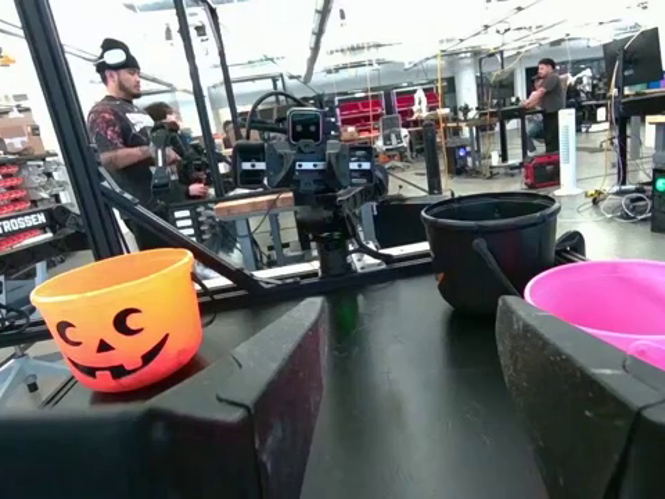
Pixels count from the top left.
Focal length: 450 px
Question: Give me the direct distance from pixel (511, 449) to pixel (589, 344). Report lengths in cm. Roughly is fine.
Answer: Around 32 centimetres, point to point.

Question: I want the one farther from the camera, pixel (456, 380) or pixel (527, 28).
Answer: Pixel (527, 28) is farther.

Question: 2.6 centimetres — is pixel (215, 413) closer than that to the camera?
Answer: No

